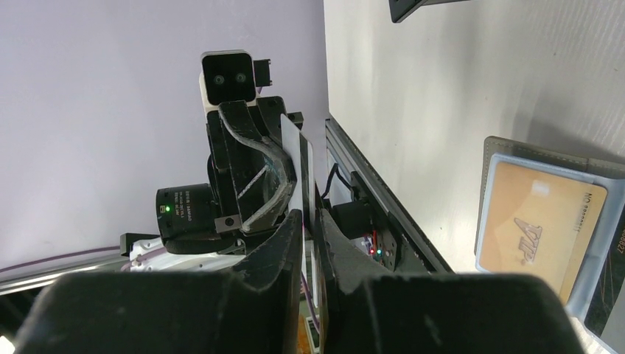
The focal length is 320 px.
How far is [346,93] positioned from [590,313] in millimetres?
469

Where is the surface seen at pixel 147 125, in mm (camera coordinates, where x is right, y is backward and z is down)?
(-350, -681, -113)

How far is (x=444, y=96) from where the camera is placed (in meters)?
0.293

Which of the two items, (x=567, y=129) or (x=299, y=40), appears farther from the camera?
(x=299, y=40)

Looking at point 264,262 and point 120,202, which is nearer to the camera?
point 264,262

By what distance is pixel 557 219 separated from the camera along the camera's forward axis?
0.588 feet

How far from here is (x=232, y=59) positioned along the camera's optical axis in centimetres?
26.1

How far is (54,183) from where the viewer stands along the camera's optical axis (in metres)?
0.702

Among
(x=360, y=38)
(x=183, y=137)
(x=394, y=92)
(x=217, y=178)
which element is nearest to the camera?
(x=217, y=178)

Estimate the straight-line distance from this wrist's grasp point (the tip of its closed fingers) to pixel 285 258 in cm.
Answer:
6.2

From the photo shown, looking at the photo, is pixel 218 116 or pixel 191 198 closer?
pixel 218 116

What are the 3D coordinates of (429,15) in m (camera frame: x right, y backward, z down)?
(0.109, -0.292, -0.150)

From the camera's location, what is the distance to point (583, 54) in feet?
0.546

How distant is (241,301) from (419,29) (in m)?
0.333

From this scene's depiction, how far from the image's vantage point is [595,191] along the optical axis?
161 millimetres

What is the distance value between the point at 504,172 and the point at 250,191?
16.1 cm

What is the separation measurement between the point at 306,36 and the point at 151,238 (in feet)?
1.592

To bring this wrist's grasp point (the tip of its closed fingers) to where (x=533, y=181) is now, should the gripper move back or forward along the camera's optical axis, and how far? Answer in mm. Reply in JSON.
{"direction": "forward", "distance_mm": 34}

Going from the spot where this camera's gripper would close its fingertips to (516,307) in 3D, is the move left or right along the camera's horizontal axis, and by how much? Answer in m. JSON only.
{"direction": "right", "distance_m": 0.022}

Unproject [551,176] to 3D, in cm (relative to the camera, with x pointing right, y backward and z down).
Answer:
(13.3, -17.5, -0.1)

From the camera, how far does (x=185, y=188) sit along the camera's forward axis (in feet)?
0.986

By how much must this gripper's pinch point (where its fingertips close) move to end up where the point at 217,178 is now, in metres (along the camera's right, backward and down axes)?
(-0.069, -0.092, -0.017)

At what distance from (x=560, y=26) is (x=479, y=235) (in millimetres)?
135

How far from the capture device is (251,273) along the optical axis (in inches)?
2.96

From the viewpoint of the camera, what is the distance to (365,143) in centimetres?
52.9

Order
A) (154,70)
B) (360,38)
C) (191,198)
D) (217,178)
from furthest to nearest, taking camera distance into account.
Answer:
(154,70), (360,38), (191,198), (217,178)

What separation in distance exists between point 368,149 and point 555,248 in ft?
1.158
